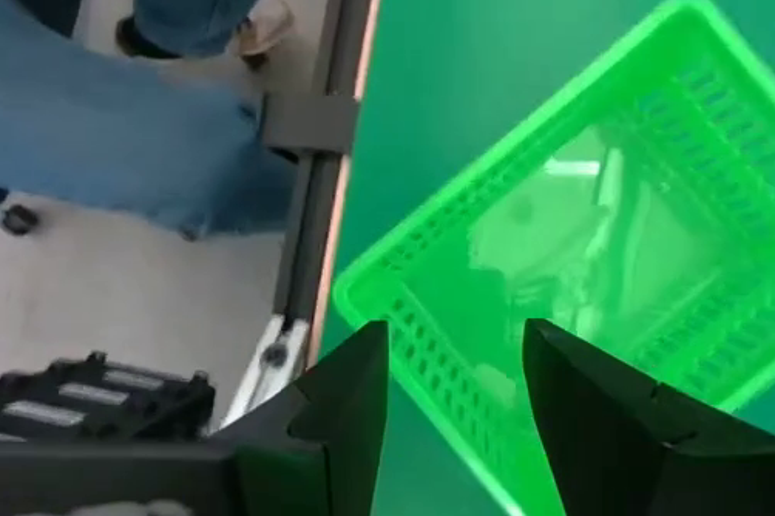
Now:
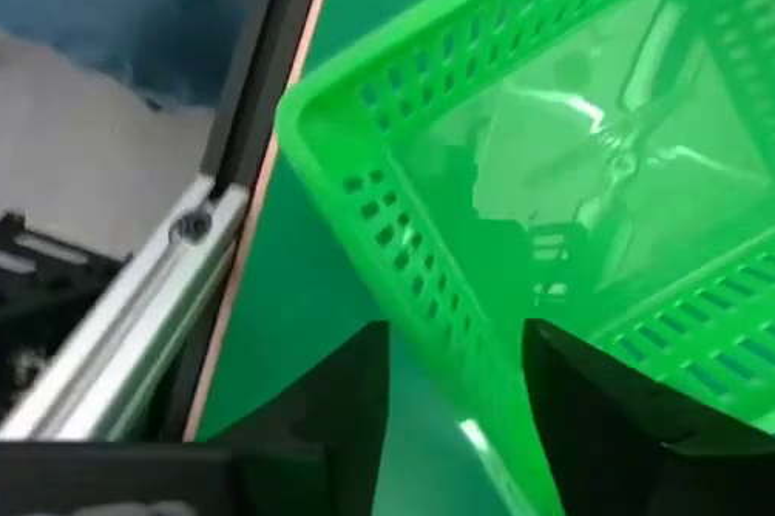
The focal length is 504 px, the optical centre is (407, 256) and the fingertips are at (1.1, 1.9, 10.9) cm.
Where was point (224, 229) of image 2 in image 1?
[297, 353]
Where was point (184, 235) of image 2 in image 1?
[268, 361]
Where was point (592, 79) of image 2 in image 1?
[536, 210]
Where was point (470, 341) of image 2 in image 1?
[479, 412]
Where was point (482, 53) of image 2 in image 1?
[459, 215]
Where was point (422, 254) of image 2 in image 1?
[436, 355]
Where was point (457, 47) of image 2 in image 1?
[439, 216]
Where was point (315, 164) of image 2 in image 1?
[362, 314]
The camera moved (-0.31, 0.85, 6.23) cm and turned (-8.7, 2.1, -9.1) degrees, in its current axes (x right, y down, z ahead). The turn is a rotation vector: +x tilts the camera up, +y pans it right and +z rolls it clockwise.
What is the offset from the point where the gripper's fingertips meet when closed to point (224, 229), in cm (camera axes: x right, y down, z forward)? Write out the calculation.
In image 1: (297, 353)
Lens distortion: small
Without the rotation = (297, 353) rotated by (8.7, -2.1, 9.1) degrees = (271, 256)
Parallax in x = 271 − 224 = 47 px
Pixels from centre = 271 − 407 = -136 px
Depth = (focal length × move right − pixels from centre × move ahead) / parallax = (504 × (-0.31) − (-136) × 6.23) / 47 = (-156.24 − (-847.28)) / 47 = 691.04 / 47 = 14.7 cm
Right of the camera = (x − centre x) × depth / focal length = (224 − 407) × 14.7 / 504 = -5.3 cm
Down from the camera = (y − centre y) × depth / focal length = (229 − 256) × 14.7 / 504 = -0.8 cm
Offset = (right, down, depth) − fingertips = (-5.3, -0.8, 14.7) − (1.1, 1.9, 10.9) = (-6.4, -2.7, 3.8) cm
Between the fingers? no
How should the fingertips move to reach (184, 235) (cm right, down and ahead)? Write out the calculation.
In image 1: (268, 361)
Lens distortion: small
Without the rotation = (268, 361) rotated by (8.7, -2.1, 9.1) degrees = (242, 260)
Parallax in x = 242 − 184 = 58 px
Pixels from centre = 242 − 407 = -165 px
Depth = (focal length × move right − pixels from centre × move ahead) / parallax = (504 × (-0.31) − (-165) × 6.23) / 58 = (-156.24 − (-1027.95)) / 58 = 871.71 / 58 = 15.0 cm
Right of the camera = (x − centre x) × depth / focal length = (184 − 407) × 15.0 / 504 = -6.6 cm
Down from the camera = (y − centre y) × depth / focal length = (235 − 256) × 15.0 / 504 = -0.6 cm
Offset = (right, down, depth) − fingertips = (-6.6, -0.6, 15.0) − (1.1, 1.9, 10.9) = (-7.7, -2.5, 4.1) cm
Between the fingers? no
